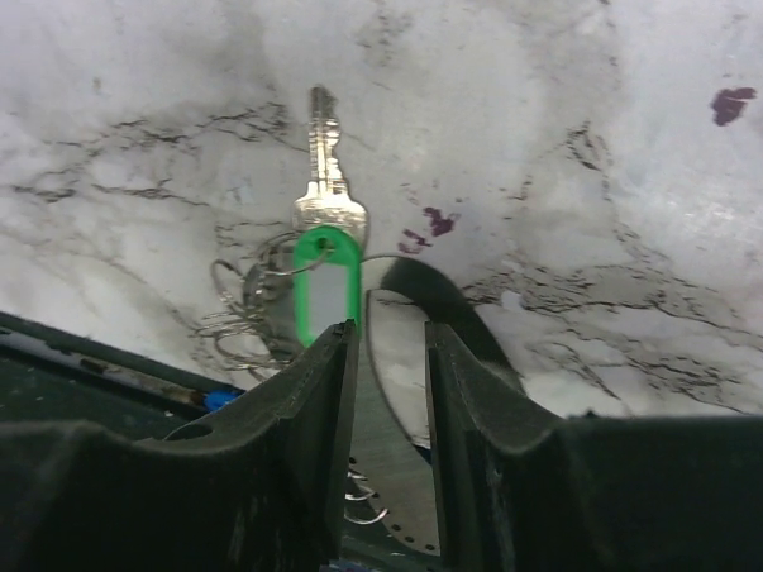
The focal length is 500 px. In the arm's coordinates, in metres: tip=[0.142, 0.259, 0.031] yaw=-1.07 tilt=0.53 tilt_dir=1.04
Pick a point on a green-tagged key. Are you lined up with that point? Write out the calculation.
Green-tagged key: at (327, 287)
Where the gripper would land: (408, 307)
Gap right in the image ≈ -0.028 m
Gap up in the image ≈ 0.006 m
Image right, in the arm's axes = (cos(yaw), sin(yaw)) = (cos(-1.07), sin(-1.07)) = (0.480, -0.877)
Image up, in the arm's axes = (-sin(yaw), cos(yaw)) = (0.877, 0.480)
Move = gap right × image right + gap up × image up = -0.028 × (0.480, -0.877) + 0.006 × (0.877, 0.480) = (-0.008, 0.027) m
Goal = tip + move = (0.142, 0.259) + (-0.008, 0.027) = (0.134, 0.286) m
Distance to move = √((-0.008)² + 0.027²) = 0.028 m
Lined up (within 0.02 m)? 0.028 ≥ 0.02, so no
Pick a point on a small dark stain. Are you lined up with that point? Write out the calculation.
Small dark stain: at (729, 103)
Where the gripper would land: (408, 307)
Gap right in the image ≈ 0.081 m
Gap up in the image ≈ 0.066 m
Image right, in the arm's axes = (cos(yaw), sin(yaw)) = (cos(-1.07), sin(-1.07)) = (0.480, -0.877)
Image up, in the arm's axes = (-sin(yaw), cos(yaw)) = (0.877, 0.480)
Move = gap right × image right + gap up × image up = 0.081 × (0.480, -0.877) + 0.066 × (0.877, 0.480) = (0.097, -0.039) m
Goal = tip + move = (0.142, 0.259) + (0.097, -0.039) = (0.239, 0.220) m
Distance to move = √(0.097² + (-0.039)²) = 0.105 m
Lined up (within 0.02 m)? 0.105 ≥ 0.02, so no
